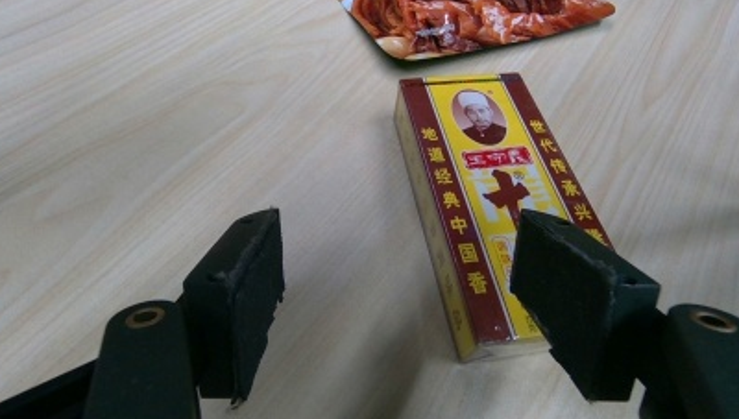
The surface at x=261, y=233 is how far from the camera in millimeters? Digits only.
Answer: 86
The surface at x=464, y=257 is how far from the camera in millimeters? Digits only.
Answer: 134
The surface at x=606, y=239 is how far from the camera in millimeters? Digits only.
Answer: 133
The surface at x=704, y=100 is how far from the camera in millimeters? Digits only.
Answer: 226
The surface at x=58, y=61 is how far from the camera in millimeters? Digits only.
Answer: 206
